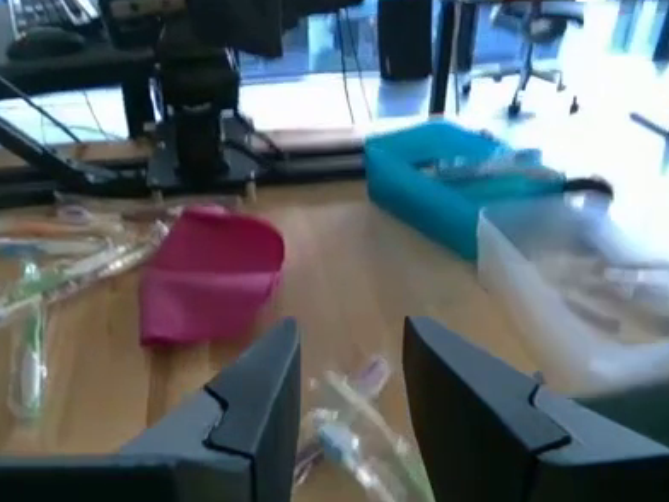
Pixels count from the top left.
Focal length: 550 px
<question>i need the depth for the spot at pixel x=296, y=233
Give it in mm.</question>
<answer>569 mm</answer>
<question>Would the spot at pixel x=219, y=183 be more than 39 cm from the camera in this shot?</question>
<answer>yes</answer>
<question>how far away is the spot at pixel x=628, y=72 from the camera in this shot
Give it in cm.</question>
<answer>383.6 cm</answer>
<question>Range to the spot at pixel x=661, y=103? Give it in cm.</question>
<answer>339.1 cm</answer>
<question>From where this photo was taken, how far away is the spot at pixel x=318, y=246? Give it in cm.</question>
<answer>54.9 cm</answer>
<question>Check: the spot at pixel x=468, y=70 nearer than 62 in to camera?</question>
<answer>no</answer>
